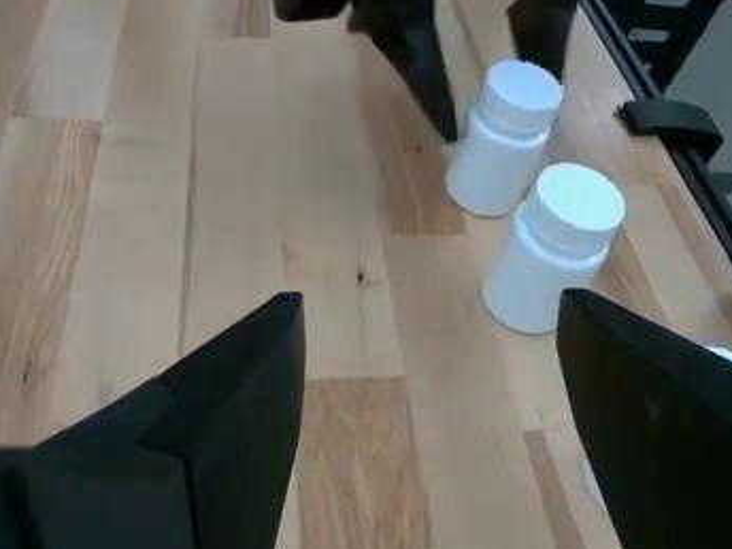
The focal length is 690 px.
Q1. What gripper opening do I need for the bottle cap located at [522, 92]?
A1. I'd estimate 1.4 inches.

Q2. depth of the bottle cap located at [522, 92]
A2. I'd say 12.2 inches.

